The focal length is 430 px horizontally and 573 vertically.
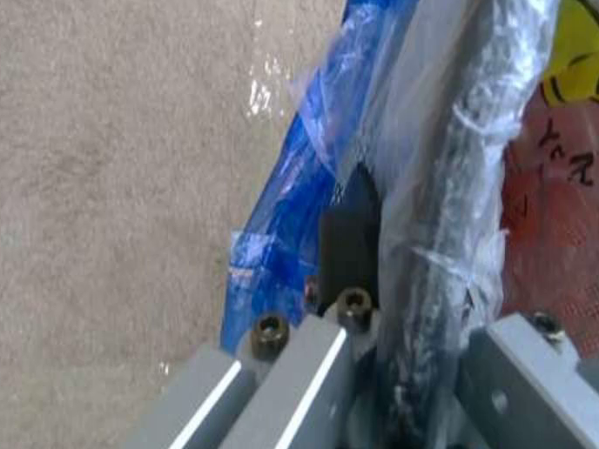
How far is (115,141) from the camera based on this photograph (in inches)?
13.58

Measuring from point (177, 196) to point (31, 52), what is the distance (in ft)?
0.417

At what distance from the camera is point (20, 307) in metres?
0.320

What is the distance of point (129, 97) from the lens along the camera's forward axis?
1.142ft

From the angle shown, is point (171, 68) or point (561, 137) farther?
point (171, 68)

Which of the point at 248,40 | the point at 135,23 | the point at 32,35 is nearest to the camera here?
the point at 32,35

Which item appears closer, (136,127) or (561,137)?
(561,137)

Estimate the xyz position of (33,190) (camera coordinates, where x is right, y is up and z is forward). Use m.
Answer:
(-0.190, 0.019, 0.321)

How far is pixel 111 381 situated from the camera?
0.351 metres

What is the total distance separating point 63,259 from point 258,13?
0.226 meters

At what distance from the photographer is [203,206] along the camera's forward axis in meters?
0.381

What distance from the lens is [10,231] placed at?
0.316 meters

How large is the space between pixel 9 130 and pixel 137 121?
84 mm

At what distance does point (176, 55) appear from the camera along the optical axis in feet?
1.197

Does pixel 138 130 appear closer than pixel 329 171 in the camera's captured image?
No

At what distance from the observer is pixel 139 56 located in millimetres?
351

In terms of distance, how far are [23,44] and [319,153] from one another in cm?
26.9

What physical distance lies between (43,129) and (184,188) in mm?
105

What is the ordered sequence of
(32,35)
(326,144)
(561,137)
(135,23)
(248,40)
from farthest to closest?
1. (248,40)
2. (135,23)
3. (32,35)
4. (561,137)
5. (326,144)

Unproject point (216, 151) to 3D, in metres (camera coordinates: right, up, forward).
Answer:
(-0.073, 0.049, 0.384)

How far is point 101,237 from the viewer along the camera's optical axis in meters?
0.343

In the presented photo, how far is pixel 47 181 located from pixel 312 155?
0.254 metres

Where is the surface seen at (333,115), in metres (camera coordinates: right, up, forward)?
(0.012, 0.030, 0.153)
